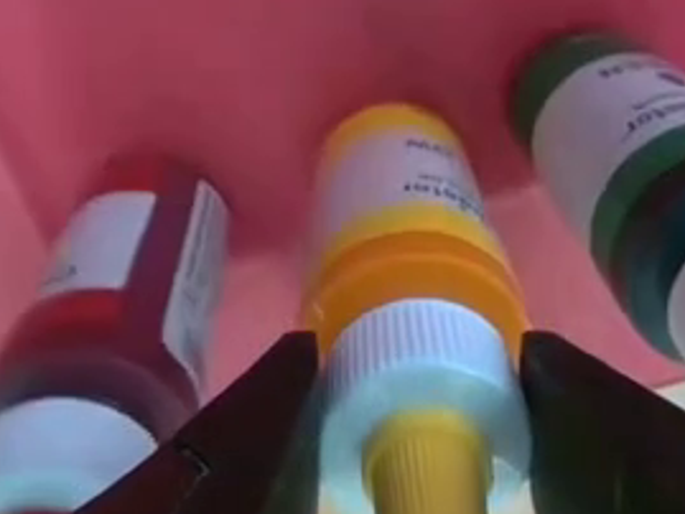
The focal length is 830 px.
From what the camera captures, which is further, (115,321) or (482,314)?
(115,321)

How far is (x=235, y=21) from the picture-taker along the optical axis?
0.176m

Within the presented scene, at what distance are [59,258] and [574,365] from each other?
0.326ft

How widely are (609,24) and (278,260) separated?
9.3cm

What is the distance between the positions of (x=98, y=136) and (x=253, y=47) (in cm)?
4.1

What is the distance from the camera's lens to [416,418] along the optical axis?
0.094 metres

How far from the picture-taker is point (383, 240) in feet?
0.394

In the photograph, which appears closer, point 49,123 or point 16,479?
point 16,479

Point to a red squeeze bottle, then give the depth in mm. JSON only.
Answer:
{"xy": [95, 329], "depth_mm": 132}

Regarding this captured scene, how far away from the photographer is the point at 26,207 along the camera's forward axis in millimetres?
194

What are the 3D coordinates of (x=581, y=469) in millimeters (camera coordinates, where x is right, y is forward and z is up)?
(26, 90, -23)

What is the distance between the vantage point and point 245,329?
212 millimetres

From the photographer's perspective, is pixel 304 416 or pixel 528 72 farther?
pixel 528 72

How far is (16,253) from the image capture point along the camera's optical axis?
0.654ft

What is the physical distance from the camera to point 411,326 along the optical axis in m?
0.100

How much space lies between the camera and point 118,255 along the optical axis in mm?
151

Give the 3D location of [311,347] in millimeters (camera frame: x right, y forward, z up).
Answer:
(-4, 102, -11)

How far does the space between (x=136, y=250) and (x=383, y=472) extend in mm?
78
